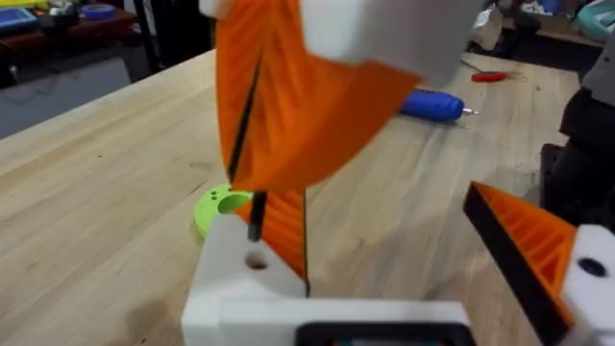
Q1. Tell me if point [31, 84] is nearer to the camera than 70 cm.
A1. No

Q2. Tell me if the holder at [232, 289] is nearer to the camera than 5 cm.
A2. No

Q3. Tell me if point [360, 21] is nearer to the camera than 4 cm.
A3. No

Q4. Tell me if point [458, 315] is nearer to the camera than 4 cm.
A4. No

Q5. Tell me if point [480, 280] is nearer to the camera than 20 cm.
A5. No

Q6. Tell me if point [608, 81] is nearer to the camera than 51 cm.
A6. Yes

